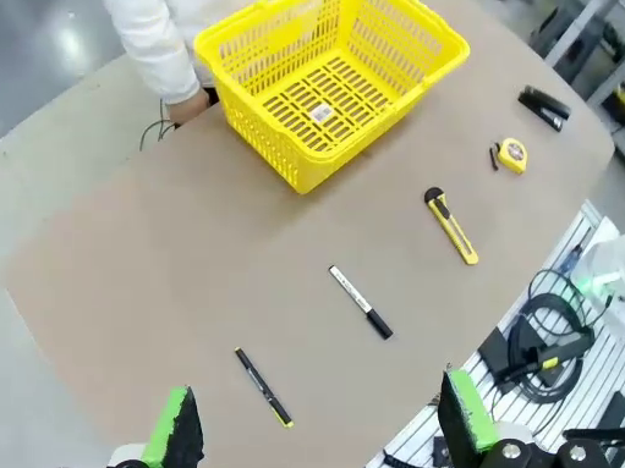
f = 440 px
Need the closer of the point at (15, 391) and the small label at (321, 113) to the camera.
the small label at (321, 113)
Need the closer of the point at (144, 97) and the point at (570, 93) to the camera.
the point at (570, 93)
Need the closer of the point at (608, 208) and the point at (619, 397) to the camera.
the point at (619, 397)
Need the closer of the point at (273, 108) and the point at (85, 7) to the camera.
the point at (273, 108)
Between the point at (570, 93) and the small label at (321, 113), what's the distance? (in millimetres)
645 mm
